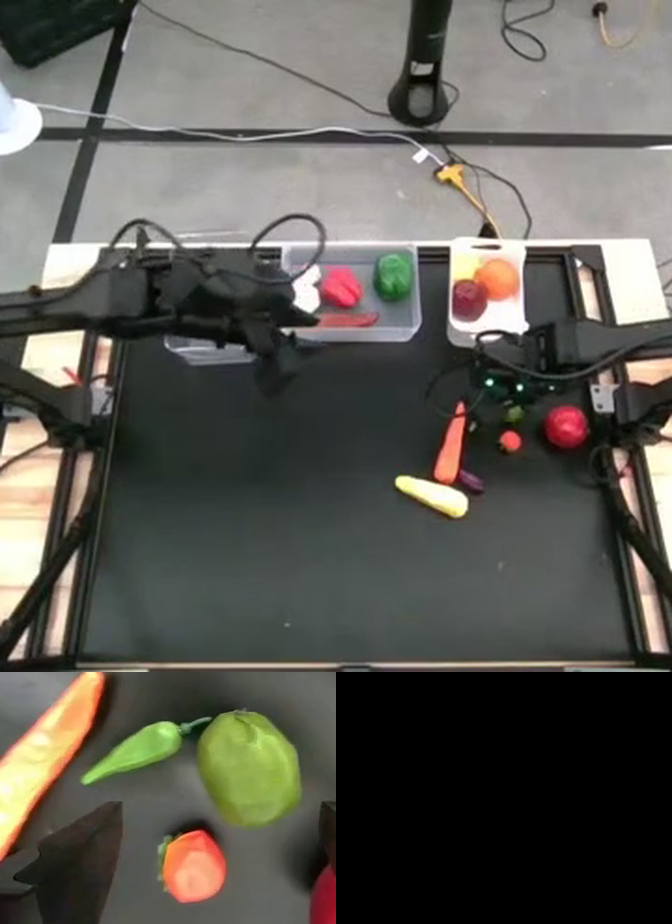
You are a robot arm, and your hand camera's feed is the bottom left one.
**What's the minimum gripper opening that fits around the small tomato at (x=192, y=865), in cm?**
3.2cm

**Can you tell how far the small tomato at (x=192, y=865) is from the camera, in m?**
0.160m

